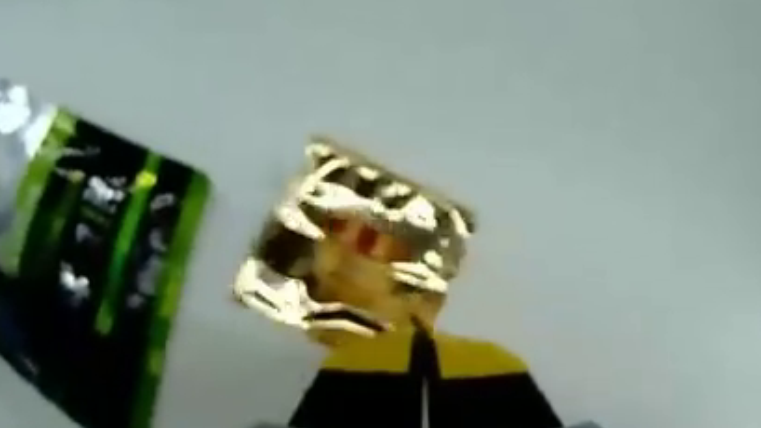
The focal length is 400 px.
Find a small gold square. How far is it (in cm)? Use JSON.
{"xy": [361, 248], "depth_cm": 13.0}
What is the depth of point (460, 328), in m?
0.129
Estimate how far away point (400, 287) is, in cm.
12.9
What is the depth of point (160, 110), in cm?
12.9
